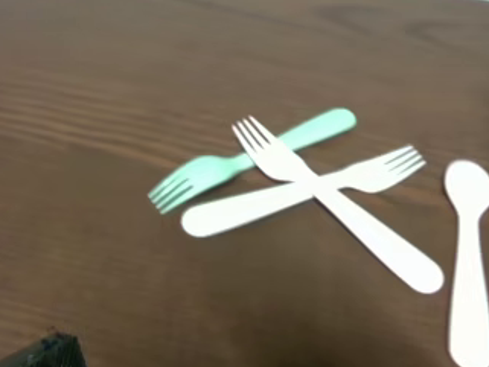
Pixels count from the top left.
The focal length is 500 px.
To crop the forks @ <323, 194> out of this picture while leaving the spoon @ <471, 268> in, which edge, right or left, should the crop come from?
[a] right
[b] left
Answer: [b] left
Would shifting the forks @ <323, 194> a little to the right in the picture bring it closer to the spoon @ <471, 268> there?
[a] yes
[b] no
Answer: [a] yes
